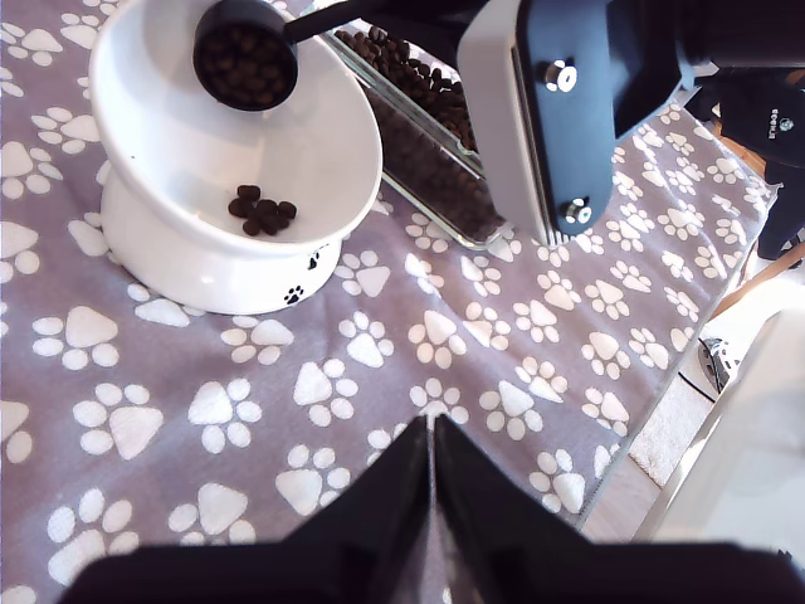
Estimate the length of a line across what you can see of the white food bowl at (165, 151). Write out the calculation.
Physical span ≈ 12.4 cm
Edge pixels: (108, 157), (381, 157)
Span in the image = 381 − 108 = 273 px
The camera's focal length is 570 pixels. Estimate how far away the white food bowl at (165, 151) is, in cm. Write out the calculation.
Depth = focal length × physical span / span in the image = 570 × 12.4 / 273 = 25.9 cm
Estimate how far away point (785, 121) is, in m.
1.462
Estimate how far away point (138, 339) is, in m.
0.249
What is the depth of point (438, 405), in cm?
29.3
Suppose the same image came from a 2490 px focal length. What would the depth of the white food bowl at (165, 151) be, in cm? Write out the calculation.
Depth = focal length × physical span / span in the image = 2490 × 12.4 / 273 = 113.1 cm
